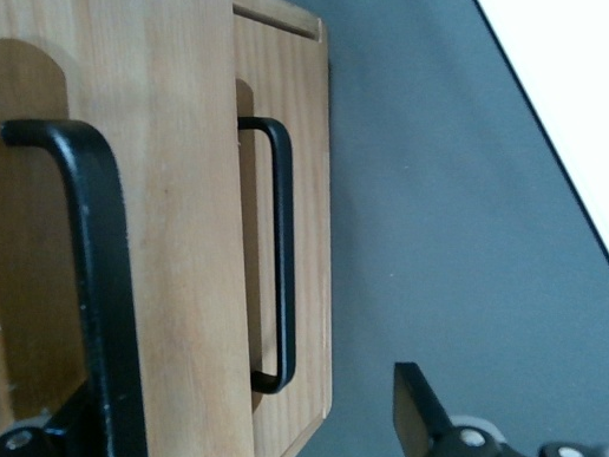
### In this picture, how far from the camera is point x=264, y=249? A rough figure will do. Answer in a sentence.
I'd estimate 29 centimeters.

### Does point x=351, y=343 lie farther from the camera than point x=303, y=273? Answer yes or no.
yes

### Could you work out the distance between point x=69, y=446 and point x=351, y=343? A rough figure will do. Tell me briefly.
~32 centimeters

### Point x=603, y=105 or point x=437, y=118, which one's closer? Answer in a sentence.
Point x=603, y=105 sits closer.

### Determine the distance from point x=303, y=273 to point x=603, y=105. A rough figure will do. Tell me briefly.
About 23 centimeters.

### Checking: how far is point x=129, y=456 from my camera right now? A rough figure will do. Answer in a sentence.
Its depth is about 12 centimeters.

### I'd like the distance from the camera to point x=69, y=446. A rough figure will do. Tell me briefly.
Depth: 11 centimeters.

